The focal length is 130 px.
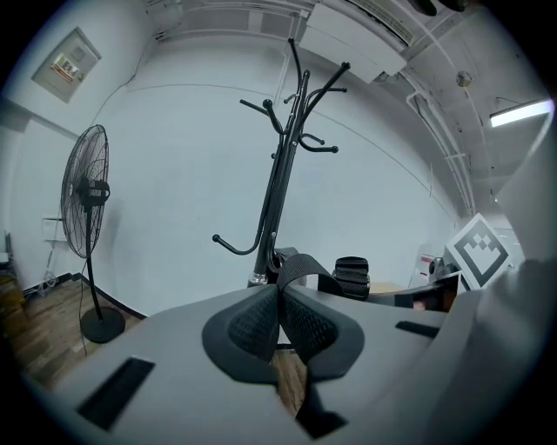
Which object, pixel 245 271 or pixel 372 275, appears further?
pixel 372 275

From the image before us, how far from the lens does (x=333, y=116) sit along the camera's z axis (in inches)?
40.79

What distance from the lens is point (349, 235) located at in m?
1.063

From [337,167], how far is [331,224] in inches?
19.69

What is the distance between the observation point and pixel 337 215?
1031 millimetres

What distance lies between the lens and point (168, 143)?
0.739 metres

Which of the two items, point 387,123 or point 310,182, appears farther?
point 387,123

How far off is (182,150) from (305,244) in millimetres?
1160

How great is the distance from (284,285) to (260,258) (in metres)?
0.239

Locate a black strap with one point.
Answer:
[305, 268]

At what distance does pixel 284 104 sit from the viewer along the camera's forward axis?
0.928 metres

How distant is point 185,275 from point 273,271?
2.703ft

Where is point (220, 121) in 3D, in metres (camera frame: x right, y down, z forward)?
(-0.452, -0.775, 0.821)

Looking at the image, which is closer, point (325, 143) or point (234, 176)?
point (234, 176)

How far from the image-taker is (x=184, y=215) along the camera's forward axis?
0.783 metres

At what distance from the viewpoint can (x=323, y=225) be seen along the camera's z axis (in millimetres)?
1001

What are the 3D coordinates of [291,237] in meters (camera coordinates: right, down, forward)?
(0.091, 0.116, 0.943)

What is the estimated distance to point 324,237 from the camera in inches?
39.51
